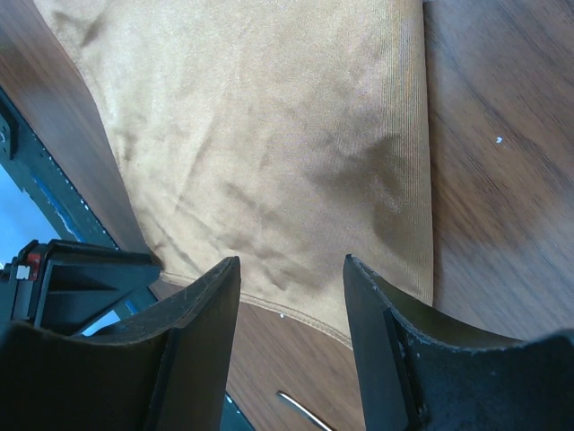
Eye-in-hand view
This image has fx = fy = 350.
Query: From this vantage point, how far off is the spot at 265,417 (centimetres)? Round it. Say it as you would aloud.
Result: thirty-three centimetres
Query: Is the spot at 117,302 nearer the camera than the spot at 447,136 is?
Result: no
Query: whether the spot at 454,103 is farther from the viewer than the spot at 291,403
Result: no
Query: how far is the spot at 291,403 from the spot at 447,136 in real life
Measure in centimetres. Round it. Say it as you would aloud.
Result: twenty-five centimetres
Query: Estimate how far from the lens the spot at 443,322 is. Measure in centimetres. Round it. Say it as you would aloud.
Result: eight centimetres
